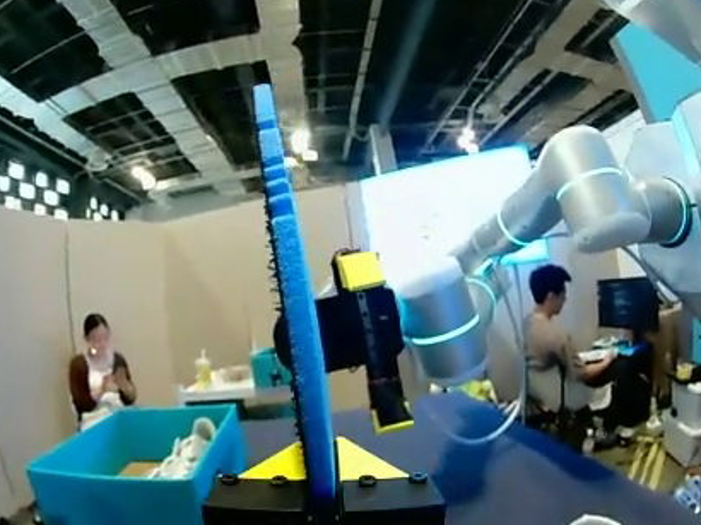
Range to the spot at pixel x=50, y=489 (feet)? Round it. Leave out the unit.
1
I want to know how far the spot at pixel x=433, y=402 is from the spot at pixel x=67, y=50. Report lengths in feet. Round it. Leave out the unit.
17
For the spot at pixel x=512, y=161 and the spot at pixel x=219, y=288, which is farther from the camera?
spot at pixel x=219, y=288
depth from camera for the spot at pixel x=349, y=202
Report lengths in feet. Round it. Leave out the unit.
8
